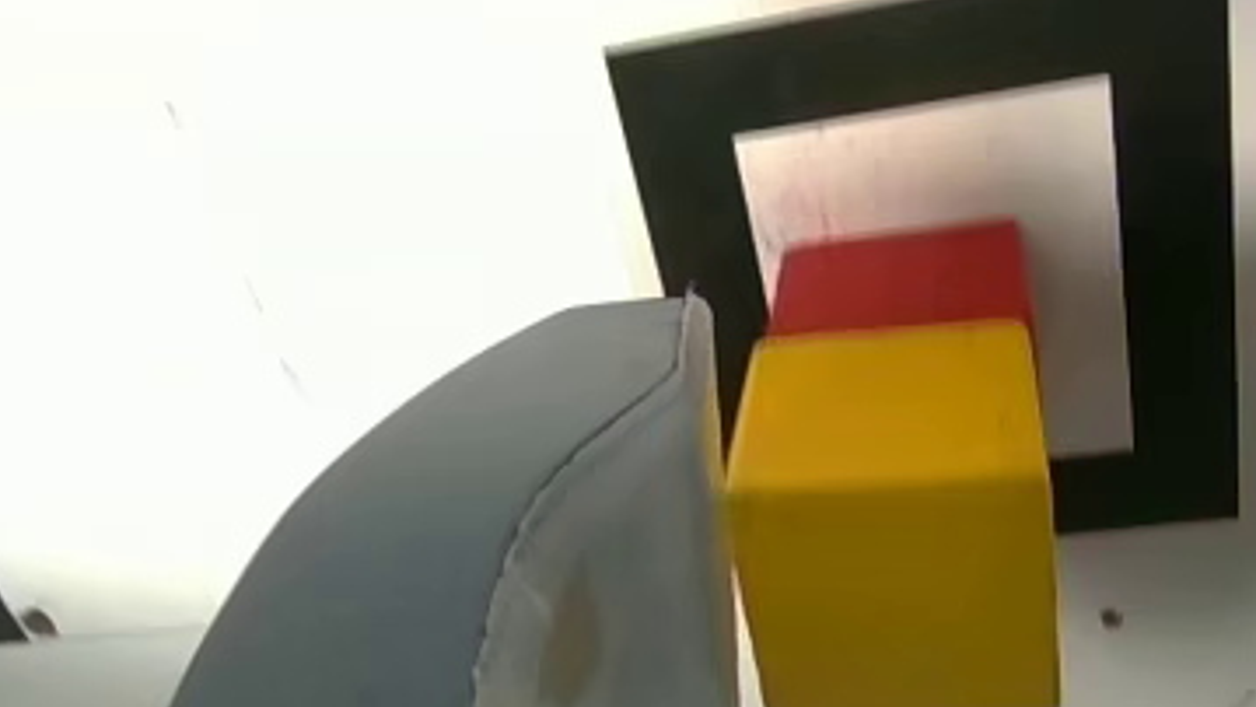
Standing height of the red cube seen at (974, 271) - 2.8 cm
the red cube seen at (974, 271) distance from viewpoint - 21.9 cm
